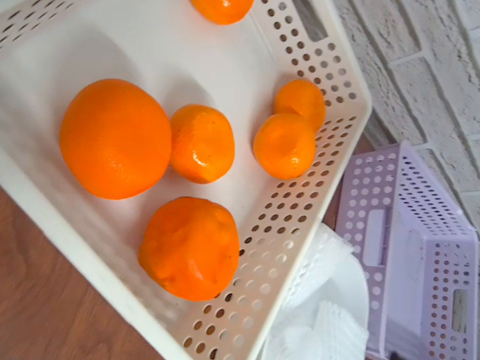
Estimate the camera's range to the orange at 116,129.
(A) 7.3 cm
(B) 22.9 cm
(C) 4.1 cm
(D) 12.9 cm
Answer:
(B)
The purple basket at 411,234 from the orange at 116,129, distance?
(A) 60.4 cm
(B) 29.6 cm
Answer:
(A)
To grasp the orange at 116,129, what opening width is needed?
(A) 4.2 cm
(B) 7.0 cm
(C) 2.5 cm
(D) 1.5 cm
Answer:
(B)
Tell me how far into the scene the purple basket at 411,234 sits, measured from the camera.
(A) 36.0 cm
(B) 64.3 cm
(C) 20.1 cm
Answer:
(B)
